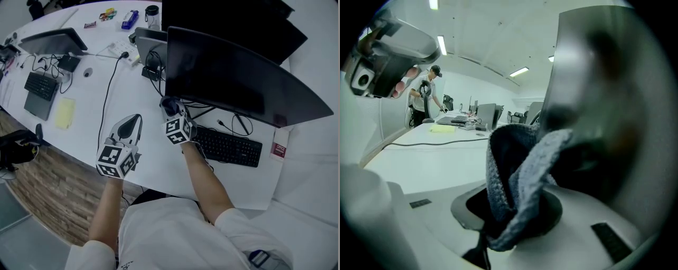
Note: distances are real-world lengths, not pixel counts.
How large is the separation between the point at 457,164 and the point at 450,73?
497.7 cm

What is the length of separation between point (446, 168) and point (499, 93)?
5.085 metres

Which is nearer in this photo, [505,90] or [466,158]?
[466,158]

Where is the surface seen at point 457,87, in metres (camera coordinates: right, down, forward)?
(-2.556, -2.552, 3.221)

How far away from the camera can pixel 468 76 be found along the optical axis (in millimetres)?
3298

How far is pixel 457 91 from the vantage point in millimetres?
3292

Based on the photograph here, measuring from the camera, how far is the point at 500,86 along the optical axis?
432.8 cm

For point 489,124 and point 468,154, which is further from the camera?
point 489,124

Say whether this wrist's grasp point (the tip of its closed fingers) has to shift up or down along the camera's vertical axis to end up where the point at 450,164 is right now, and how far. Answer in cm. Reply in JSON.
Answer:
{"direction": "down", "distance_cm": 3.3}

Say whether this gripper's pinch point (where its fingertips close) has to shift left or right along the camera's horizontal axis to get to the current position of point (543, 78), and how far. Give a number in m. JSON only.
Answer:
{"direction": "right", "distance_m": 1.701}

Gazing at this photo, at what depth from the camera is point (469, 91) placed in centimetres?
357.6

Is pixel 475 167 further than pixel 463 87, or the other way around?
pixel 463 87

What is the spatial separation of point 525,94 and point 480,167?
16.839 feet

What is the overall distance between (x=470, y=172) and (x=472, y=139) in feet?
0.957

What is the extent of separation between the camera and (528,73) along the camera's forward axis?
330.7cm

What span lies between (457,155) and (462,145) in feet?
0.302

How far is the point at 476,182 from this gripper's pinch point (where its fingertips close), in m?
0.129

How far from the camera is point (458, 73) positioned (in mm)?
2996

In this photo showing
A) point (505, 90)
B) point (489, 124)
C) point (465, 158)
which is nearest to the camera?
point (465, 158)

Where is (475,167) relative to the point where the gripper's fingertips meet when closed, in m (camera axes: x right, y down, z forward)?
(-0.106, 0.043, 0.139)

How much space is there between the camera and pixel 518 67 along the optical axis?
310.4 cm

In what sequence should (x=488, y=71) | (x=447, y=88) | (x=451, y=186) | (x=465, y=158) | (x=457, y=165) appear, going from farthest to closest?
(x=488, y=71) → (x=447, y=88) → (x=465, y=158) → (x=457, y=165) → (x=451, y=186)

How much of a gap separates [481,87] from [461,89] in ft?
3.515

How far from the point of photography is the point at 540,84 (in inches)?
138.31

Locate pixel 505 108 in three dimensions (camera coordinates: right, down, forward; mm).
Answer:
(-215, -1855, 4919)

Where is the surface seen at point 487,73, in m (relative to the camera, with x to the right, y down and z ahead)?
(-1.206, -3.683, 3.715)

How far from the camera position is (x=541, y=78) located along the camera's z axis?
3218 mm
